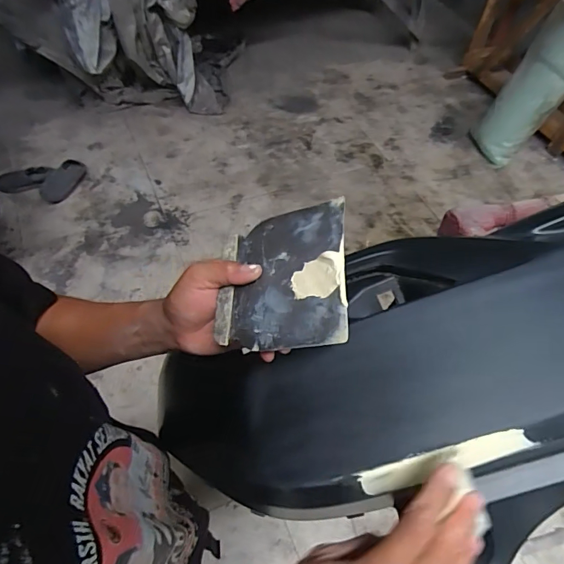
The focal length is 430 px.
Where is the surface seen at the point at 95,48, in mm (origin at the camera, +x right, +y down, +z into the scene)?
(-954, -1195, 2213)

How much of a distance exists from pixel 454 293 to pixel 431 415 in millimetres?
102

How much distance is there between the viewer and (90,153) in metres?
2.28

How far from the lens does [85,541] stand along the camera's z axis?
0.25 metres

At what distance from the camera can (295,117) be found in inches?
99.46

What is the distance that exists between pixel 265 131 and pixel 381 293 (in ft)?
7.43

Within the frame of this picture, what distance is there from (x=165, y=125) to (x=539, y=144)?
6.801 feet

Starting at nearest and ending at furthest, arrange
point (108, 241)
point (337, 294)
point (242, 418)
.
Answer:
point (337, 294) → point (242, 418) → point (108, 241)

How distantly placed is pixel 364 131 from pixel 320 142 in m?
0.27

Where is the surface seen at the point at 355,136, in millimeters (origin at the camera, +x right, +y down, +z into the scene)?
(408, -815, 2416)

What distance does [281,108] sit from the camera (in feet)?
8.44

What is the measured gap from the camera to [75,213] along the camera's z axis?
1.99m

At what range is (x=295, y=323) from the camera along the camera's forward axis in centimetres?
31.9

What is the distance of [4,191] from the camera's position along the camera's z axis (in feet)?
6.56

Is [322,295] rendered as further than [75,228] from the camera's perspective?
No

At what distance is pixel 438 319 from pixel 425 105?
2660mm

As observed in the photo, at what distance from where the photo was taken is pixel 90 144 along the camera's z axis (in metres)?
2.32

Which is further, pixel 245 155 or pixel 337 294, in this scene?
pixel 245 155

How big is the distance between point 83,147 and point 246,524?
79.23 inches

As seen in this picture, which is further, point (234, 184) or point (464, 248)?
point (234, 184)

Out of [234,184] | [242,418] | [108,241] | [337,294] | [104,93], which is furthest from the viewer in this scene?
[104,93]

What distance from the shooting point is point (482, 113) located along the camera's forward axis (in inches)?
98.92

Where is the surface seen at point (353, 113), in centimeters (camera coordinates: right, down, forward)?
(43.2, -102.1, 261.2)
